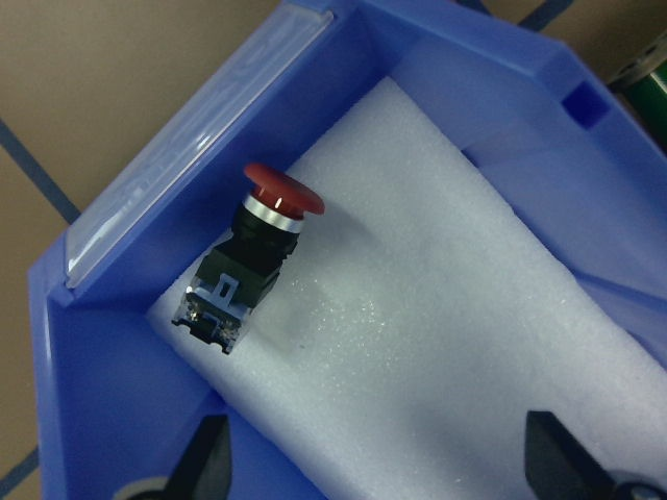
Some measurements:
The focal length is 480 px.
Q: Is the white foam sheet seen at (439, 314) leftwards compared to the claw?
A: no
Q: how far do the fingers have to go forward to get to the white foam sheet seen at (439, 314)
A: The white foam sheet seen at (439, 314): 7.9 centimetres.
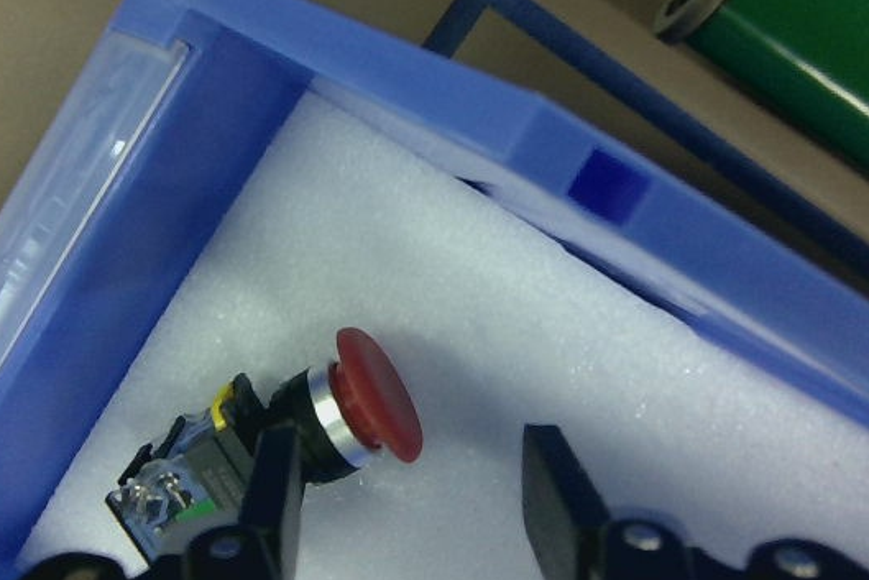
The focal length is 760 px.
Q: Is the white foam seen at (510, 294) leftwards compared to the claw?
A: no
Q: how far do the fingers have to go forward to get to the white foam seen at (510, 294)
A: The white foam seen at (510, 294): 6.6 centimetres.
